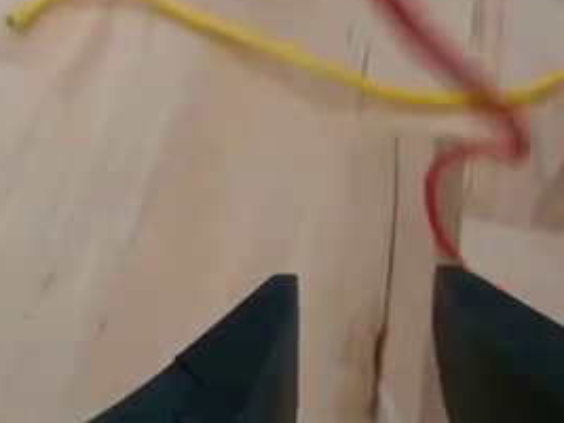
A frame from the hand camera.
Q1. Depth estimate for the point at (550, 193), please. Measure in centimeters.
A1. It's about 19.7cm away.

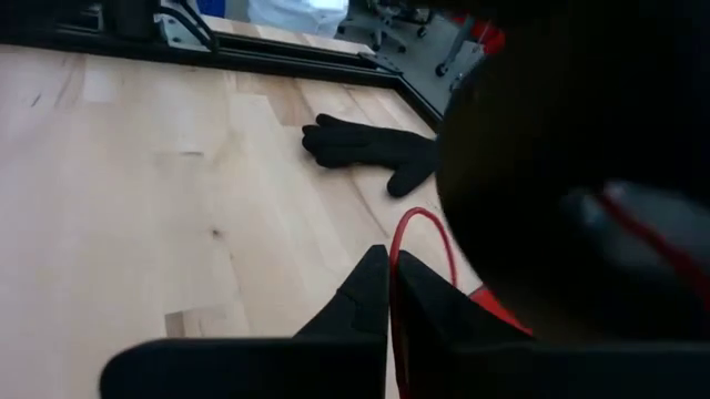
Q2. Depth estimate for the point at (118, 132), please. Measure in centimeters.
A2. It's about 30.6cm away.

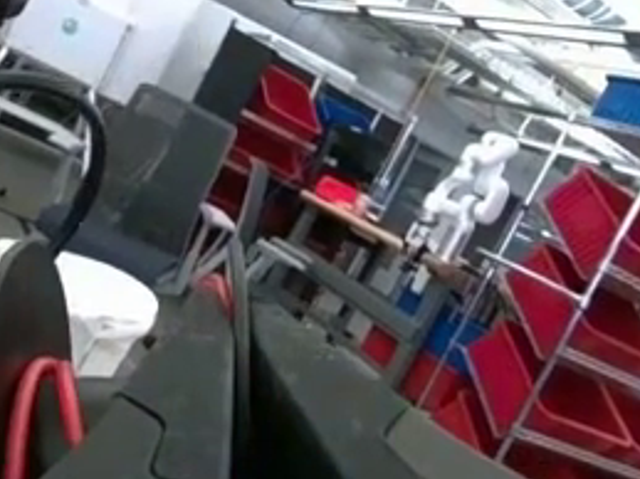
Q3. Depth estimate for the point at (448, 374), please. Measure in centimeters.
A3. It's about 345.6cm away.

